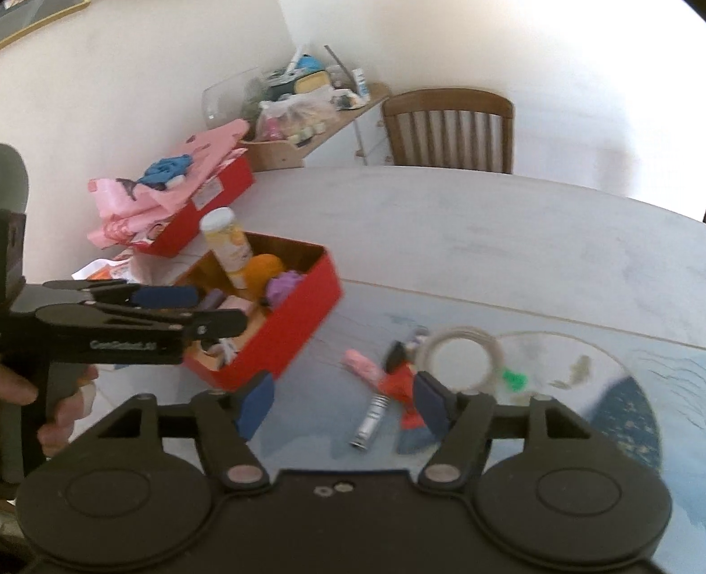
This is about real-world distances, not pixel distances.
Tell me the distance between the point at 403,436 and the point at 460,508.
Approx. 22.7 cm

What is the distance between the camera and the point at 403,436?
Approx. 25.5 cm

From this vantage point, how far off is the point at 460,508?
Approx. 4.6 cm

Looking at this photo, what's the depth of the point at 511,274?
Approx. 35.4 cm

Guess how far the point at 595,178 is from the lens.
Approx. 91.3 cm

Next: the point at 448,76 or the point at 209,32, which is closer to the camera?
The point at 209,32

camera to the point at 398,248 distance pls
Approx. 43.4 cm

